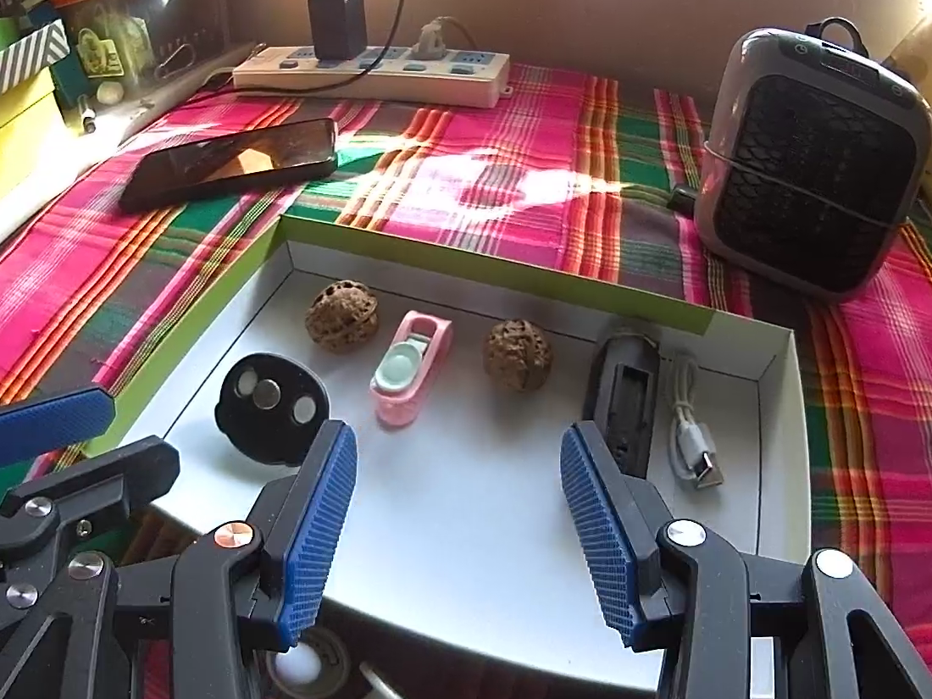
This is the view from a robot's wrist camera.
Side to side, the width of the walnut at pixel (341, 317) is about 31 mm.
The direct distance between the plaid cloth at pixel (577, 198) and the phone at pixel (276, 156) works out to 198 mm.
